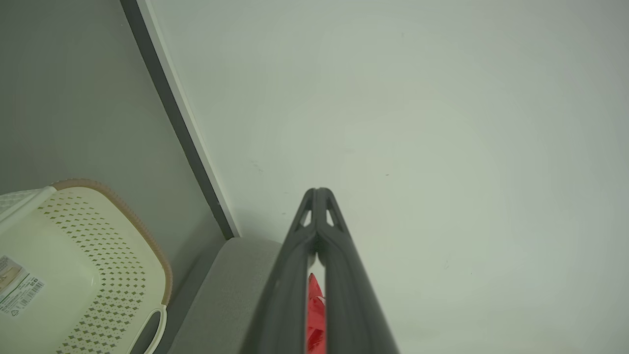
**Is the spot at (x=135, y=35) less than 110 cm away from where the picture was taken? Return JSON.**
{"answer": true}

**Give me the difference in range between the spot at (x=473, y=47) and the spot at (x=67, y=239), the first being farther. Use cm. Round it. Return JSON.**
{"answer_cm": 12}

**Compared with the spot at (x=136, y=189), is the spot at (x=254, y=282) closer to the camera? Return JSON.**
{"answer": false}

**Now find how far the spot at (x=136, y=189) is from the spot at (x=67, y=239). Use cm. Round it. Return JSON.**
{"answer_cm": 20}

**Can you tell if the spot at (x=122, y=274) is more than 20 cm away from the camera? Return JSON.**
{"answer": true}

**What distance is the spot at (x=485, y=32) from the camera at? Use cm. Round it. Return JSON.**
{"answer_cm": 47}

